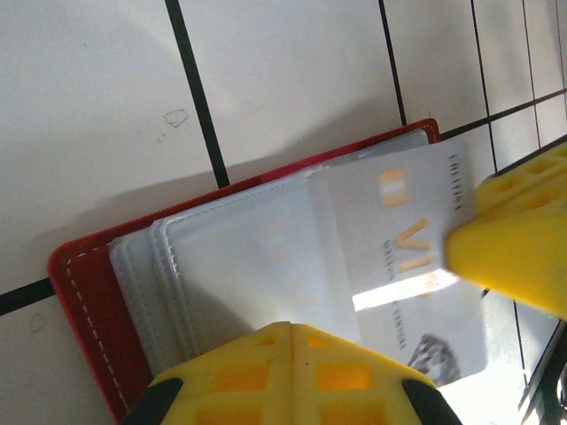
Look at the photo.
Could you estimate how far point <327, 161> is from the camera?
13 cm
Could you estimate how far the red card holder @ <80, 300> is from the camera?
7 cm
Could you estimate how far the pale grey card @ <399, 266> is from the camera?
12 cm
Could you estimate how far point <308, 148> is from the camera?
12 cm
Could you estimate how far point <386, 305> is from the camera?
12 cm
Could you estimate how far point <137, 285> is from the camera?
7 cm
